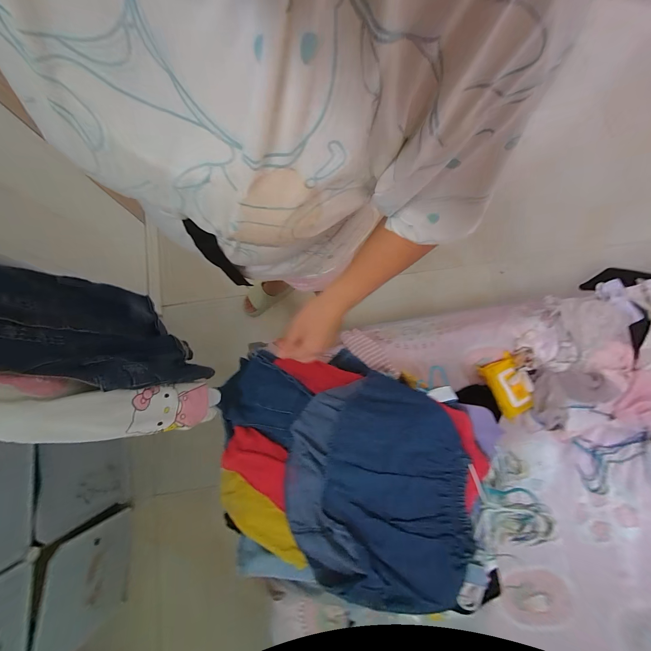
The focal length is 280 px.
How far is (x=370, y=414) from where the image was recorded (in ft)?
1.820

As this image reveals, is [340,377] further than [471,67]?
Yes

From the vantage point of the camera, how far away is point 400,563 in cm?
45.8

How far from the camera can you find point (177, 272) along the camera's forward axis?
4.416ft

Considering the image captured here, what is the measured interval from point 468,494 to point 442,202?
48.2 centimetres

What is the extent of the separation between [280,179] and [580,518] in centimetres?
107.8

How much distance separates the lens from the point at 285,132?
18.8 centimetres

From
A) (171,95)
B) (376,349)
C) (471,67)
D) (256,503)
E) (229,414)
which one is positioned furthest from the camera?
(376,349)

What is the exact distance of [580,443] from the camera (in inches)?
30.73

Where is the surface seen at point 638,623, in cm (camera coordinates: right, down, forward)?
(77.5, 73.8, 70.1)

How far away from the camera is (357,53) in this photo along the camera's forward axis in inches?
6.13

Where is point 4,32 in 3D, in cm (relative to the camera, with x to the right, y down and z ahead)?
(-19.6, -17.9, 17.3)

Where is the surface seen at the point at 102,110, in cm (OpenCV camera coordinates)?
(-15.6, -15.1, 19.8)

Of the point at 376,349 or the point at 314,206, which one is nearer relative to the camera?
the point at 314,206

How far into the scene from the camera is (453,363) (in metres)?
0.779

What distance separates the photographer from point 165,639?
1051mm

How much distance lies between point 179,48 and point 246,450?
59.9 cm

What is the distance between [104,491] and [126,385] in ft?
2.975

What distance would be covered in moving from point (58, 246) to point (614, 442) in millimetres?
1651

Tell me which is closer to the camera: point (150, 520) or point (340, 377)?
point (340, 377)

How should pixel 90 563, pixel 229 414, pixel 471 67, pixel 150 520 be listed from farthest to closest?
pixel 150 520 → pixel 90 563 → pixel 229 414 → pixel 471 67

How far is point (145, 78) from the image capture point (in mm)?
187

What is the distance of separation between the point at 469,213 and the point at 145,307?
0.670 m
